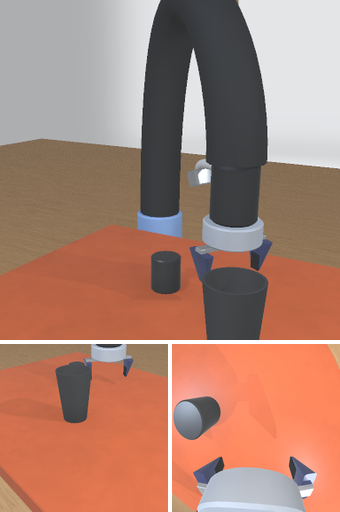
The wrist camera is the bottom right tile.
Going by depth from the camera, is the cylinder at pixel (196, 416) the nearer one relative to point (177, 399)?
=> yes
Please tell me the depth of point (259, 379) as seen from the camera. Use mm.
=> approx. 120 millimetres
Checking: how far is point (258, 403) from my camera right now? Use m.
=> approx. 0.129 metres
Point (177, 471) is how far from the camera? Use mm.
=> approx. 183 millimetres
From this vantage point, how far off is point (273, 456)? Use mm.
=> approx. 154 millimetres
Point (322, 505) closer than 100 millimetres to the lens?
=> no
